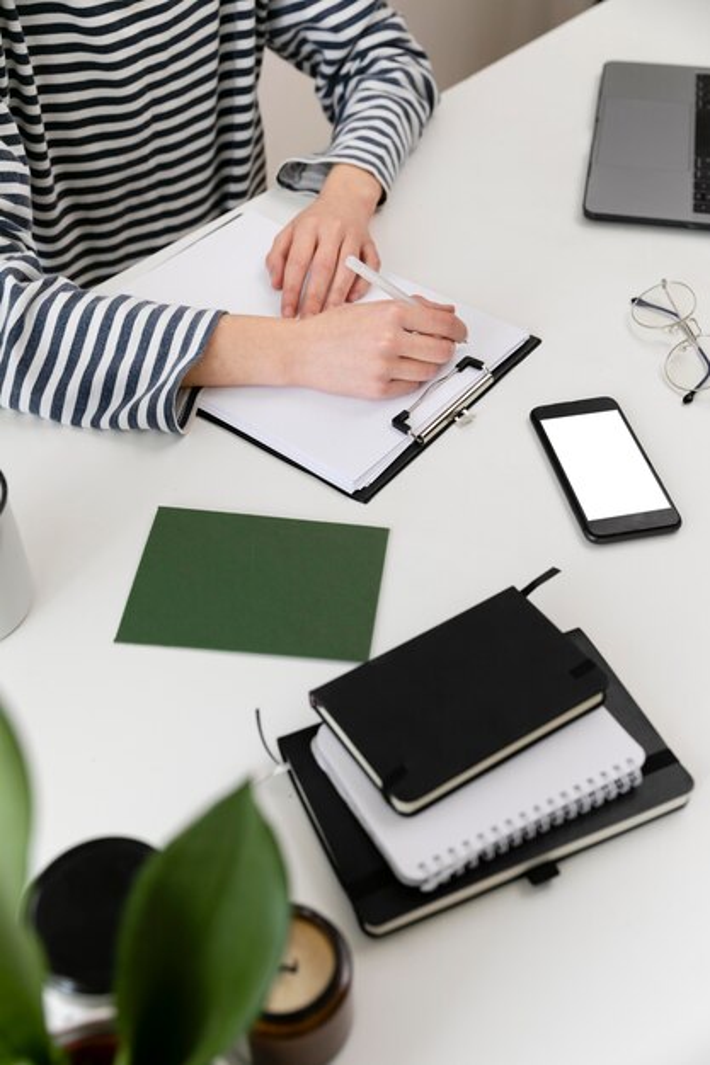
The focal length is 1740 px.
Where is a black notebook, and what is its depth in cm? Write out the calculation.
Pixel: (501, 868)
Edge pixels: (331, 861), (688, 776)
Apparent span = √((688 - 331)² + (861 - 776)²) = 367 px
Actual span ≈ 21.4 cm
Depth = focal length · actual span / apparent span = 1740 · 21.4 / 367 = 101.5 cm
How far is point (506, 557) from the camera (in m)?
1.186
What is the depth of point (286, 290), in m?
1.372
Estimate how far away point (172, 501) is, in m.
1.236
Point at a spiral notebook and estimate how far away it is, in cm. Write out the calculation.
Pixel: (489, 798)
Edge pixels: (363, 825), (642, 761)
Apparent span = √((642 - 363)² + (825 - 761)²) = 286 px
Actual span ≈ 16.5 cm
Depth = focal length · actual span / apparent span = 1740 · 16.5 / 286 = 100.4 cm
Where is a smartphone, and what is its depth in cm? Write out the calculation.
Pixel: (605, 470)
Edge pixels: (555, 404), (651, 533)
Apparent span = √((651 - 555)² + (533 - 404)²) = 161 px
Actual span ≈ 11.4 cm
Depth = focal length · actual span / apparent span = 1740 · 11.4 / 161 = 123.2 cm
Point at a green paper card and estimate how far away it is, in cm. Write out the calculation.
Pixel: (256, 586)
Edge pixels: (133, 582), (378, 589)
Apparent span = √((378 - 133)² + (589 - 582)²) = 245 px
Actual span ≈ 16.5 cm
Depth = focal length · actual span / apparent span = 1740 · 16.5 / 245 = 117.2 cm
